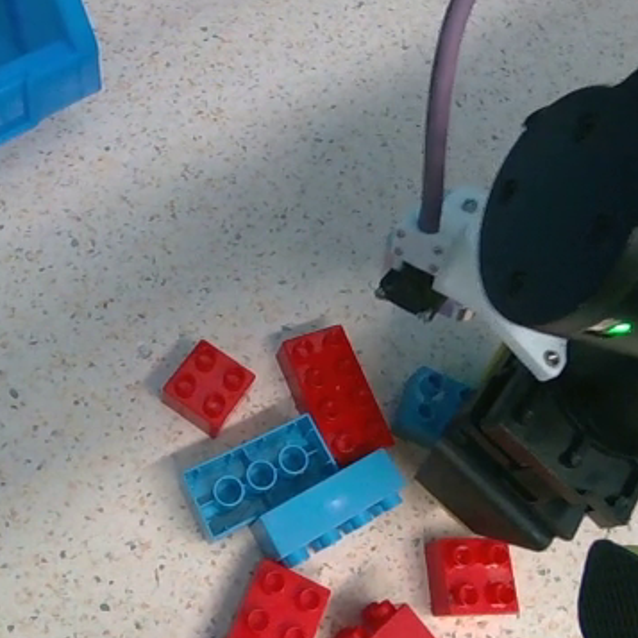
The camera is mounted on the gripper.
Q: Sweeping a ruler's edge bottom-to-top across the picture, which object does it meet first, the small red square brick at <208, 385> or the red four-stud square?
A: the red four-stud square
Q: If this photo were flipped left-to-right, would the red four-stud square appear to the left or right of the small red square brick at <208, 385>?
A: left
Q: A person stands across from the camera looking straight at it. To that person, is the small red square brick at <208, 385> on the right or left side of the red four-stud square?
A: right
